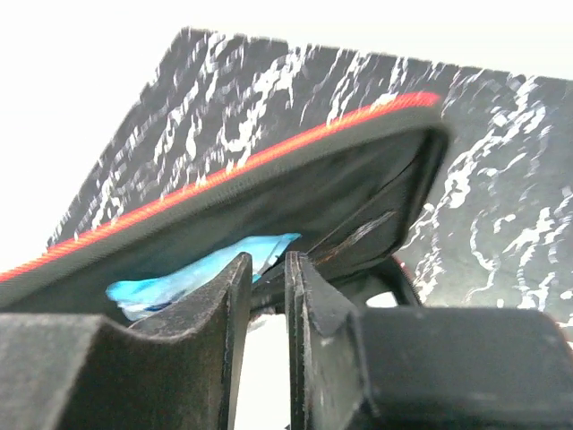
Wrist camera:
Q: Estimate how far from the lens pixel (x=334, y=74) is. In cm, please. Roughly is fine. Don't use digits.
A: fifty-two centimetres
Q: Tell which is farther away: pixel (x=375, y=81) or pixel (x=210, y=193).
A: pixel (x=375, y=81)
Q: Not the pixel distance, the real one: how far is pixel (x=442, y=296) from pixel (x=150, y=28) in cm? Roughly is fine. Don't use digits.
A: sixty-seven centimetres
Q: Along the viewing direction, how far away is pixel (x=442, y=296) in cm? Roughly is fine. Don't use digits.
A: thirty-seven centimetres
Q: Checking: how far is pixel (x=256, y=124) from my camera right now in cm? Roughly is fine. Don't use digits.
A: fifty-four centimetres
